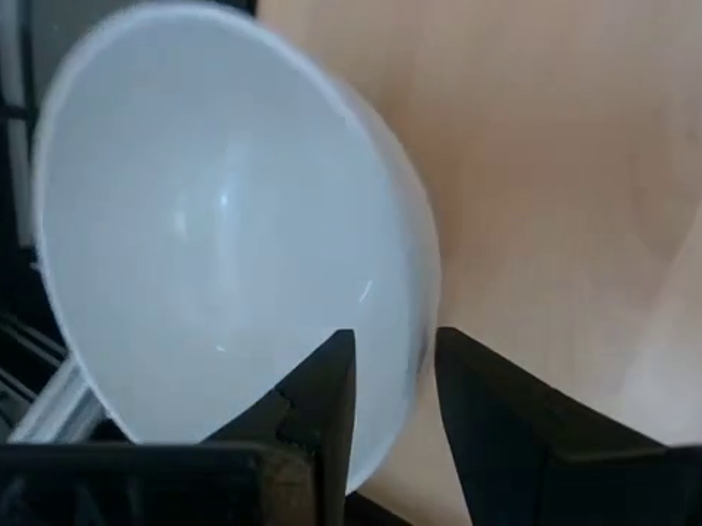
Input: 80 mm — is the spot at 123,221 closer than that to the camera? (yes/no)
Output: no
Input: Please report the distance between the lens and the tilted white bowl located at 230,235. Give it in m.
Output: Close to 0.194 m.
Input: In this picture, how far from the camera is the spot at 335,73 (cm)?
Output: 18.3 cm from the camera.
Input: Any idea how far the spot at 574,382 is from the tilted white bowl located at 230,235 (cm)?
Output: Around 14.0 cm, point to point.
